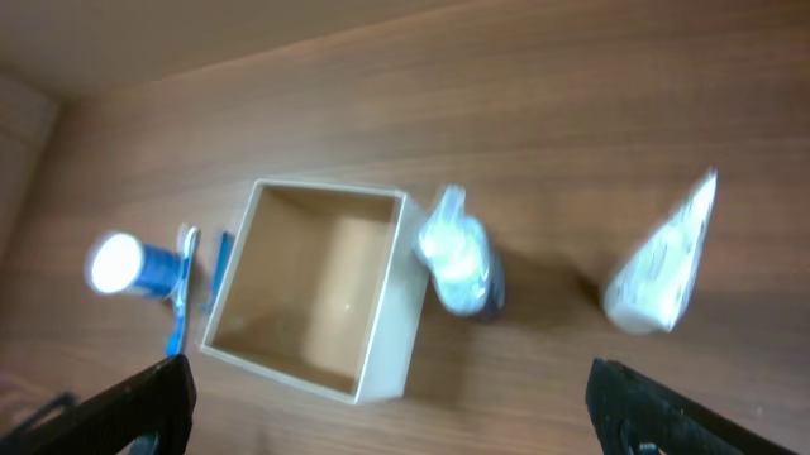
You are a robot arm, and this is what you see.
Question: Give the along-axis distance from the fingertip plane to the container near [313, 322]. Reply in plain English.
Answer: Only counting the approach direction, the container near [313, 322] is forward of the fingertip plane by 32.0 centimetres.

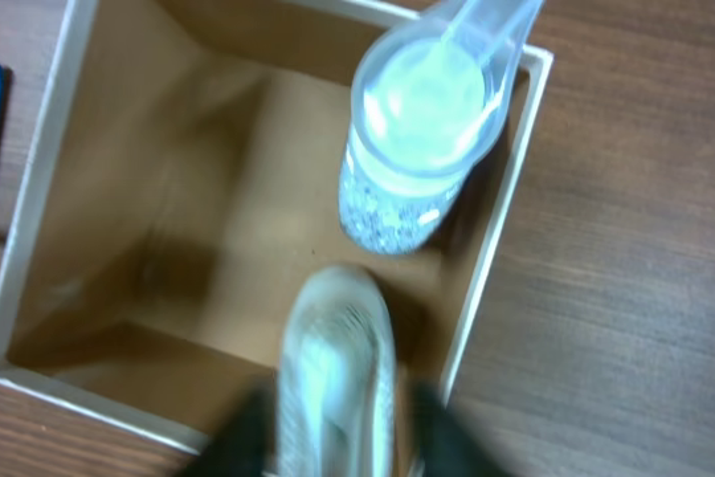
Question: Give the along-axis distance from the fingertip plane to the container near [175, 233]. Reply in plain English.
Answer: Only counting the approach direction, the container near [175, 233] is forward of the fingertip plane by 17.3 centimetres.

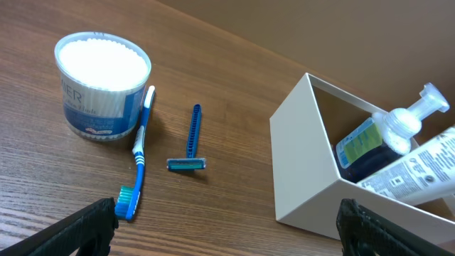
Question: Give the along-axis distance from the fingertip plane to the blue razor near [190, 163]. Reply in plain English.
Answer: Only counting the approach direction, the blue razor near [190, 163] is forward of the fingertip plane by 14.2 centimetres.

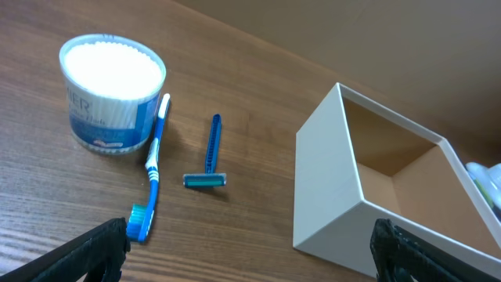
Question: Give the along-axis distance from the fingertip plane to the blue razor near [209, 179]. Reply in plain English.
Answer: Only counting the approach direction, the blue razor near [209, 179] is forward of the fingertip plane by 14.3 centimetres.

